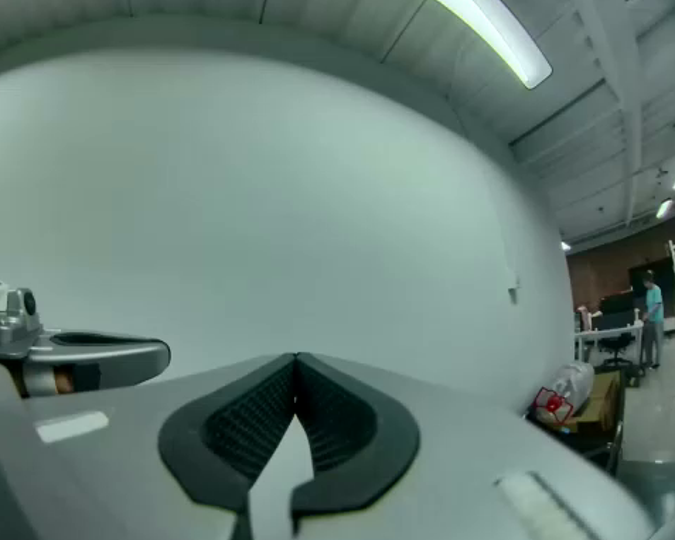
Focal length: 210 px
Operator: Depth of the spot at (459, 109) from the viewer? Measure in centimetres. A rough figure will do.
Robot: 113 cm
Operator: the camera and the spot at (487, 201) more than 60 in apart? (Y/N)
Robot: N
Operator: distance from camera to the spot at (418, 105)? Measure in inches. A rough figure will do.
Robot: 36 in
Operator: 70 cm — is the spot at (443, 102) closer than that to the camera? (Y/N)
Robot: N
